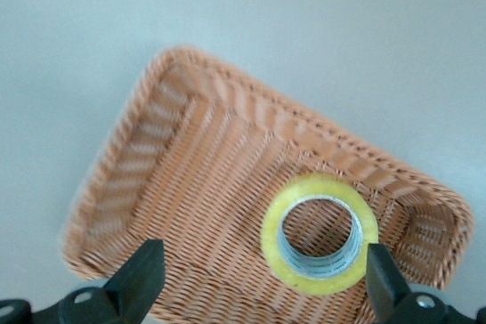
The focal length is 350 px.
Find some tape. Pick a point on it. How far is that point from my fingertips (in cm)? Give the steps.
Where the fingertips would meet: pixel (265, 261), depth ~ 16.4 cm
Tape: pixel (329, 274), depth ~ 33.2 cm
Forward = object depth - fingertip depth = 33.2 - 16.4 = 16.8 cm
Right of the fingertips ~ 5.1 cm
Down from the fingertips ~ 7.6 cm
Distance = sqrt(forward**2 + right**2 + down**2) = sqrt(16.8**2 + 5.1**2 + 7.6**2) = 19.1 cm
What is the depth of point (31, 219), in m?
0.378
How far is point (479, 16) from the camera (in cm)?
37.5
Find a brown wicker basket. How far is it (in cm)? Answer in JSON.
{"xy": [206, 142], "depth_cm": 37.7}
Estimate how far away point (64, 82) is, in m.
0.374
